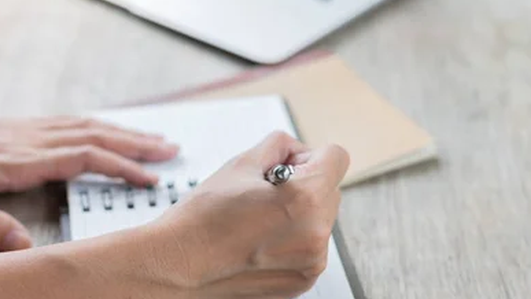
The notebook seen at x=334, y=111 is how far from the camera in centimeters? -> 100.4cm
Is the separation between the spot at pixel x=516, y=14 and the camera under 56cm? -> no
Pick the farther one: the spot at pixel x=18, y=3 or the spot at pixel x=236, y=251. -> the spot at pixel x=18, y=3
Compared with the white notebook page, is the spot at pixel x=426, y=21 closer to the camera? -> no
